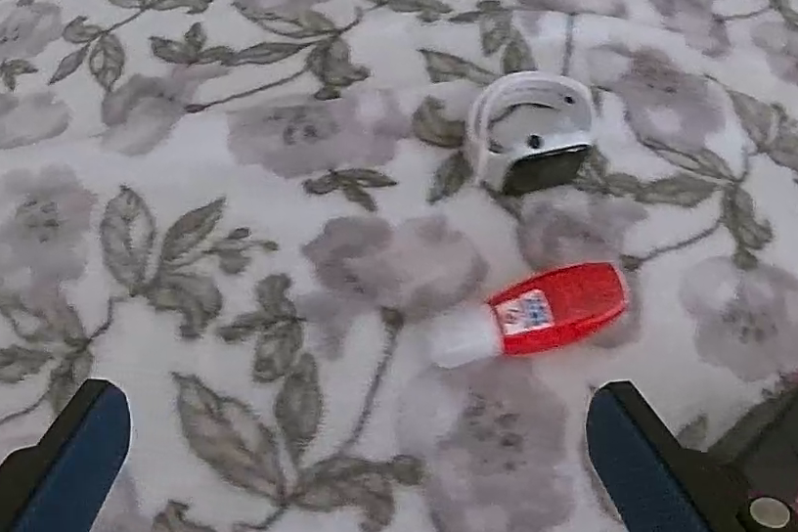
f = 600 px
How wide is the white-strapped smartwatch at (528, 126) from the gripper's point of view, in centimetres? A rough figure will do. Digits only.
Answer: 5
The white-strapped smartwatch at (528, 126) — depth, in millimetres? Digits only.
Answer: 229
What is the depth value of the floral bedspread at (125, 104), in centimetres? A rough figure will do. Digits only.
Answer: 28
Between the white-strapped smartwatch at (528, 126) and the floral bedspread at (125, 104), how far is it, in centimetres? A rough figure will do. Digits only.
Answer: 19
